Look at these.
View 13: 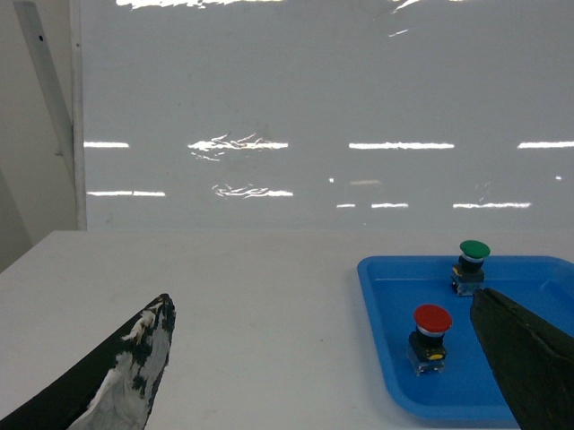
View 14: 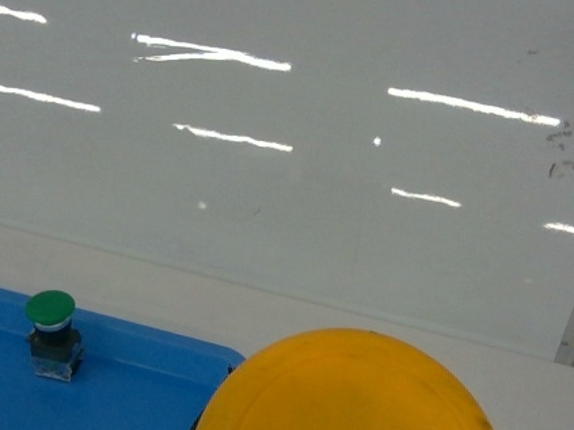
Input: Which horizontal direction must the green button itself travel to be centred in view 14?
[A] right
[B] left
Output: A
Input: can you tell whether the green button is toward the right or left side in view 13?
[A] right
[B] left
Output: A
